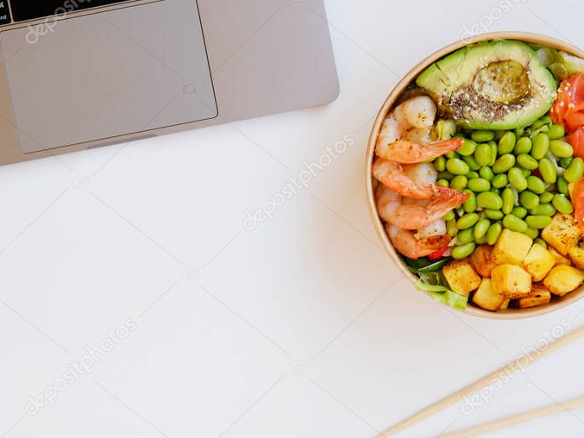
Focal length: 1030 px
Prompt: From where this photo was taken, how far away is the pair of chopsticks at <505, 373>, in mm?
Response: 722

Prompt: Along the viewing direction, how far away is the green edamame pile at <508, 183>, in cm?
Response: 65.2

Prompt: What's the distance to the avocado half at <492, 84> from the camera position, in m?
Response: 0.638

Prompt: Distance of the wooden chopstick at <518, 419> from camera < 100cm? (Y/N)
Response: Y

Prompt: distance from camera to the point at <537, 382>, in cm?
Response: 72.6

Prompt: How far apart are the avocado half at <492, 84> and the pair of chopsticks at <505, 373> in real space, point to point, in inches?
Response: 8.3

